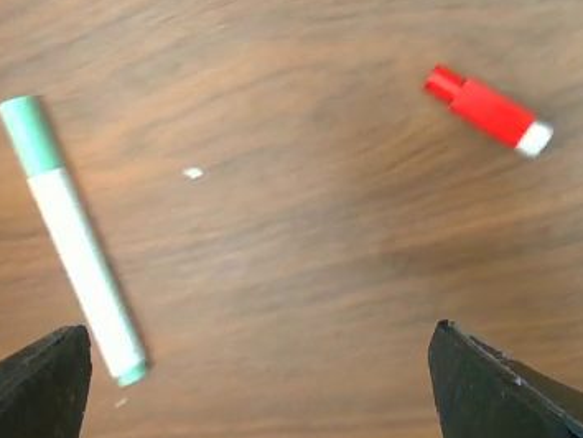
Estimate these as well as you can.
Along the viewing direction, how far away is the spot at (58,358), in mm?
The spot at (58,358) sits about 122 millimetres away.

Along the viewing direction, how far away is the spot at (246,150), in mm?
The spot at (246,150) sits about 235 millimetres away.

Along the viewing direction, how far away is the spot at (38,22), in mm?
The spot at (38,22) sits about 246 millimetres away.

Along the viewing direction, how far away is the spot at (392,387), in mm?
The spot at (392,387) sits about 240 millimetres away.

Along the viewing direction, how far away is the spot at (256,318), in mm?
The spot at (256,318) sits about 249 millimetres away.

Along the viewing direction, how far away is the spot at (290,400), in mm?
The spot at (290,400) sits about 254 millimetres away.

